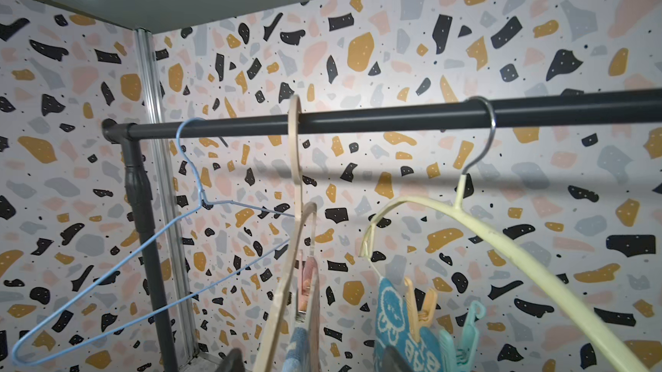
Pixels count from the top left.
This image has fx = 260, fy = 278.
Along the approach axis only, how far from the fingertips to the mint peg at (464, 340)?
3.6 in
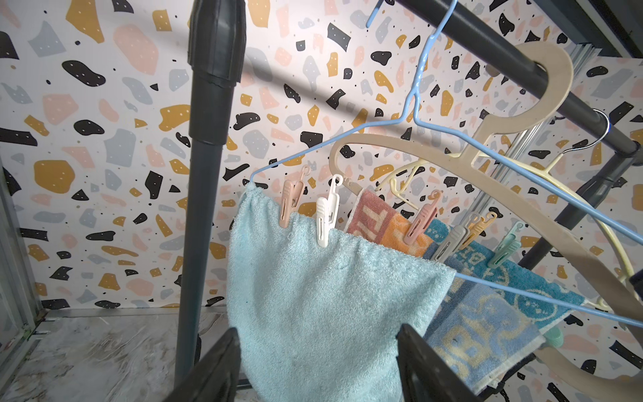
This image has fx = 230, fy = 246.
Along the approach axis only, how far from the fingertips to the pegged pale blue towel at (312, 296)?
5.2 in
